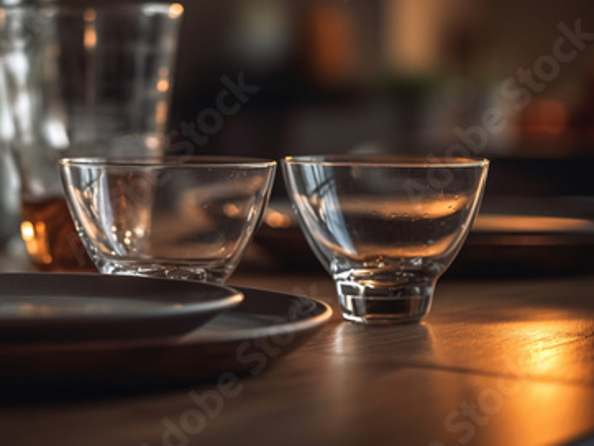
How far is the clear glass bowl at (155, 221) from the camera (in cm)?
90.0
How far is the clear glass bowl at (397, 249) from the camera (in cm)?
88.1
